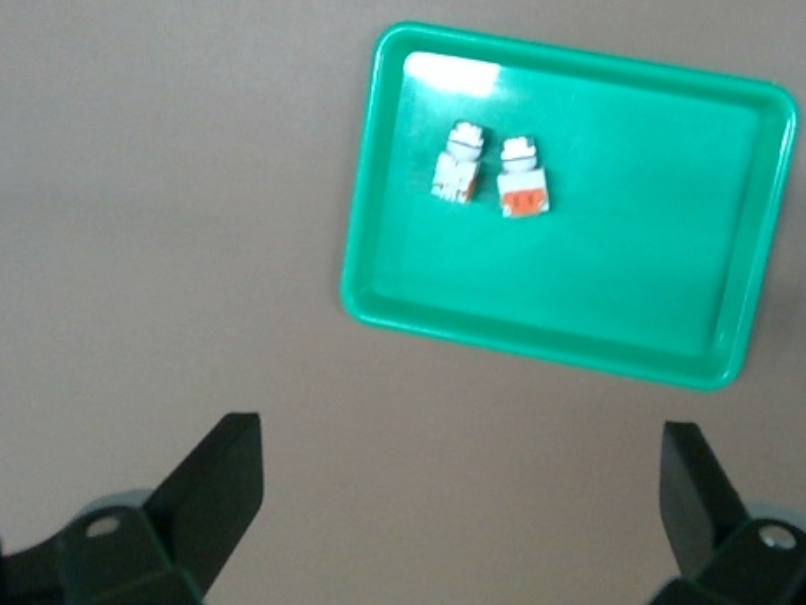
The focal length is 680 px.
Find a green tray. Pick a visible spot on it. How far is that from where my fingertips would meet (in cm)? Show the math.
Where the fingertips would meet: pixel (462, 460), depth ≈ 16.4 cm
Green tray: pixel (633, 283), depth ≈ 57.1 cm
Forward = object depth - fingertip depth = 57.1 - 16.4 = 40.7 cm
Right of the fingertips ≈ 11.8 cm
Down from the fingertips ≈ 0.4 cm
Distance = √(forward² + right² + down²) = √(40.7² + 11.8² + 0.4²) = 42.4 cm
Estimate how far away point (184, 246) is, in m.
0.595
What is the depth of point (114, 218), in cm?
59.6
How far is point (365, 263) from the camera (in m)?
0.578
